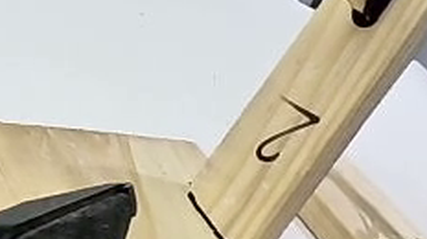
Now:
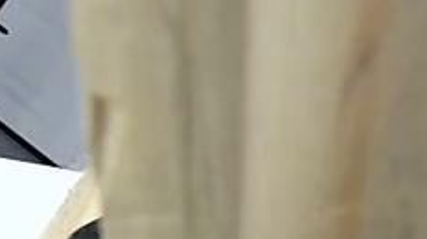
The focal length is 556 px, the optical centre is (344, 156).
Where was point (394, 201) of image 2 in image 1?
out of view
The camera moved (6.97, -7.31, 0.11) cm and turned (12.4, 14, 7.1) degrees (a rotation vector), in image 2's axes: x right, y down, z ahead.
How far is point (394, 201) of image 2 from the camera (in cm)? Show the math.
In image 1: out of view, so can't triangulate
Estimated depth ≈ 4.4 cm
